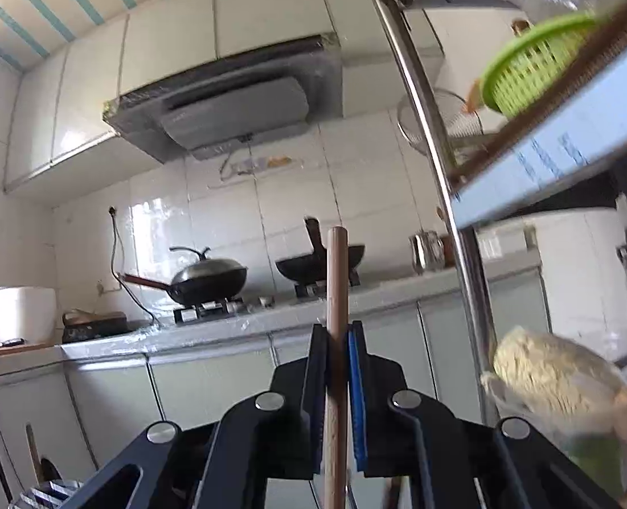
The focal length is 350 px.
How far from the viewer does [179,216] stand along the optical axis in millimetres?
1541

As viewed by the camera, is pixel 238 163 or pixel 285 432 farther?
pixel 238 163

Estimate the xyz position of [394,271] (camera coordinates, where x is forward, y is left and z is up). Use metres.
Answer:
(1.433, -0.335, -0.073)

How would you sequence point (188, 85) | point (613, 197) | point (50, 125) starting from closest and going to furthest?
1. point (613, 197)
2. point (188, 85)
3. point (50, 125)

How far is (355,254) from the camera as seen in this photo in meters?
1.140

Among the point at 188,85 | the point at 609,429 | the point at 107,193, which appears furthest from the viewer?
the point at 107,193

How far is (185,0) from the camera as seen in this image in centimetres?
120.4

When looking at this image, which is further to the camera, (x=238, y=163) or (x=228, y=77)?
(x=238, y=163)

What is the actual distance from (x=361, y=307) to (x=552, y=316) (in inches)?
21.98

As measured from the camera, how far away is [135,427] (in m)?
0.908

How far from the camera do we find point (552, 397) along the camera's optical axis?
300 mm

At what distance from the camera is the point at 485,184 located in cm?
30.7

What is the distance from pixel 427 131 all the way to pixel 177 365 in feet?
2.839

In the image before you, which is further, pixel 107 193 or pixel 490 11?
pixel 107 193

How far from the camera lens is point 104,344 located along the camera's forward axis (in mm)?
933

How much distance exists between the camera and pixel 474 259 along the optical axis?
415 millimetres

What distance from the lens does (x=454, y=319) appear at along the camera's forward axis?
856 millimetres

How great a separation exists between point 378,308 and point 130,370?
75.7 cm

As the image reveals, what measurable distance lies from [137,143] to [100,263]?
666 millimetres

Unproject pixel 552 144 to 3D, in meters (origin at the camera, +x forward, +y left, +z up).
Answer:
(0.185, -0.157, 0.073)

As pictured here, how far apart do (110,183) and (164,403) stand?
1210 millimetres

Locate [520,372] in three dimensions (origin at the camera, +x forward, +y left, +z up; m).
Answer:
(0.338, -0.236, -0.138)

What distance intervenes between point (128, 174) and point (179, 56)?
0.664 m
